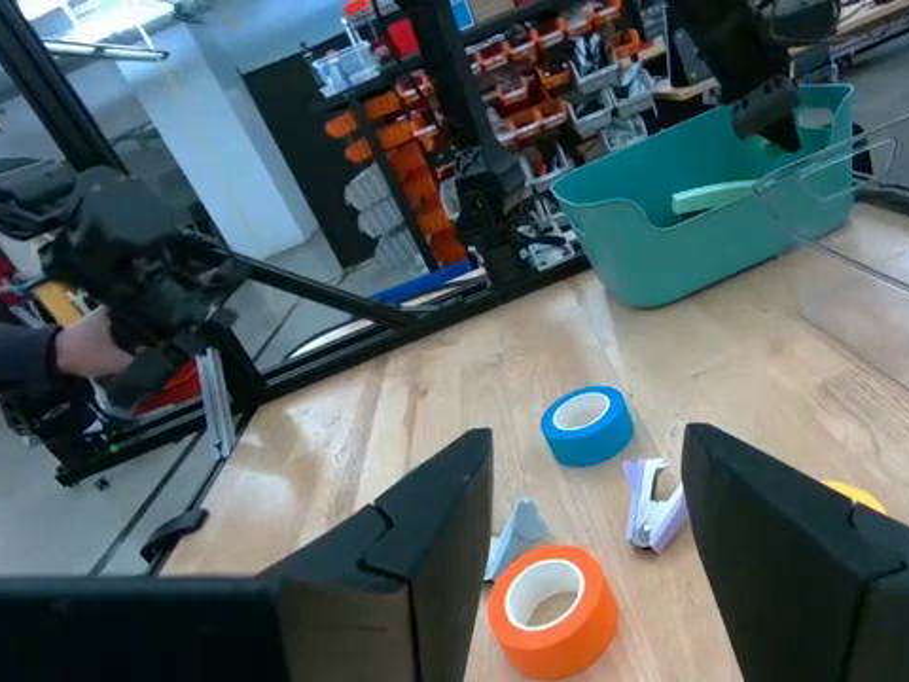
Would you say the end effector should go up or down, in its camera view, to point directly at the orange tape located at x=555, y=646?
Down.
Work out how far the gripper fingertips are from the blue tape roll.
About 35 centimeters.
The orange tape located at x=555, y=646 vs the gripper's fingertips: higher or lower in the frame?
Lower.
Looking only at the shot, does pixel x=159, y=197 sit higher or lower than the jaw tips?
Higher.
